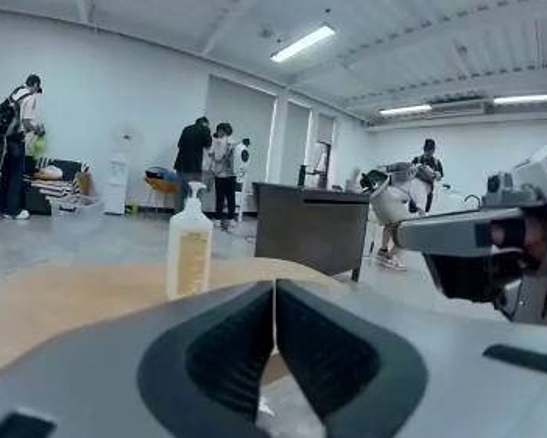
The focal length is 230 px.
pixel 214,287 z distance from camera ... 0.68 m
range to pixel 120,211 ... 2.92 m
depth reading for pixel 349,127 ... 5.01 m
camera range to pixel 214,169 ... 3.09 m
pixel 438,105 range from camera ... 3.78 m
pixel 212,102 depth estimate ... 3.59 m
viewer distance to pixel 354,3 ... 1.85 m
